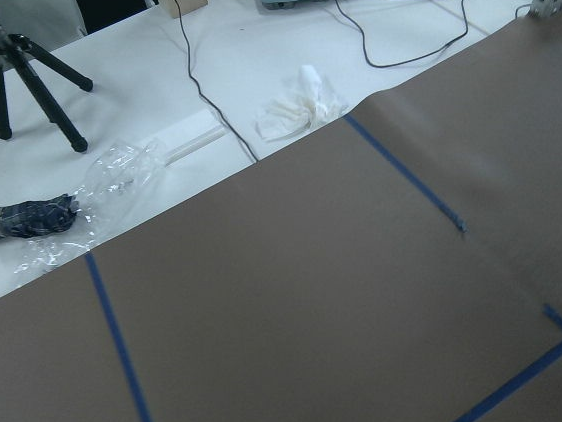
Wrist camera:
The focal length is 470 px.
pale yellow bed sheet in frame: N
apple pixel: no apple in view
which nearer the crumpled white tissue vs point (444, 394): point (444, 394)
